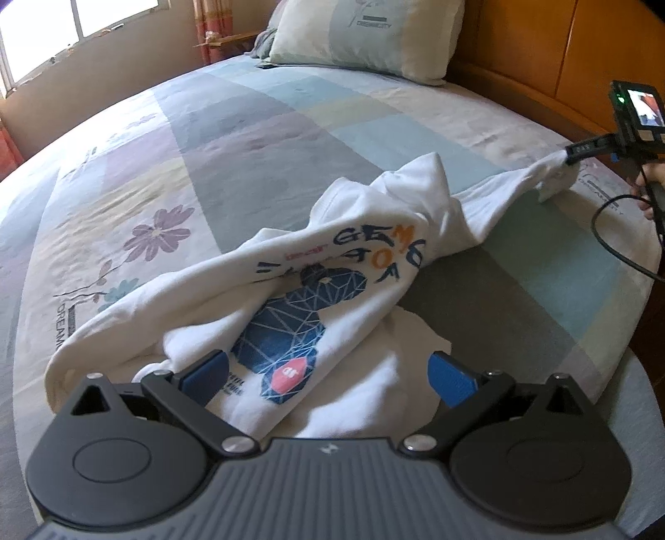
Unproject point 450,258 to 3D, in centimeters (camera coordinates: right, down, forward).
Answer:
(12.4, -2.4, 30.5)

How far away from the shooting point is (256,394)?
0.625 feet

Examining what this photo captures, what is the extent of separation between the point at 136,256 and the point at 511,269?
0.437 meters

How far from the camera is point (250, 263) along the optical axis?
8.46 inches

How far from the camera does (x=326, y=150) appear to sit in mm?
449

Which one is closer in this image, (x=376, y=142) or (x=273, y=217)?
(x=273, y=217)

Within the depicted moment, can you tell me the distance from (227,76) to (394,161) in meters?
0.854

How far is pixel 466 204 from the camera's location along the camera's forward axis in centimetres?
34.5

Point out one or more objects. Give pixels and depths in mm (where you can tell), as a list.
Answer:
- shirt (324,290)
- pillow (366,37): 650 mm

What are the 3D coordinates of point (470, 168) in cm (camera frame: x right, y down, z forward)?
(20.8, -16.8, 41.0)

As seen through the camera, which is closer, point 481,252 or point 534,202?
point 481,252

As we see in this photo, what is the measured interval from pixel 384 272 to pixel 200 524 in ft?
0.602

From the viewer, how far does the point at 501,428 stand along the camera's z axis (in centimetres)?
6.0

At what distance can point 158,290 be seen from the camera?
0.680 feet

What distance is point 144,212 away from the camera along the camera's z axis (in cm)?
39.4

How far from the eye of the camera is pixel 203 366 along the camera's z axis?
0.373 ft

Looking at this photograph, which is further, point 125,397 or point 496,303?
point 496,303

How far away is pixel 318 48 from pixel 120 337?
94.9 cm
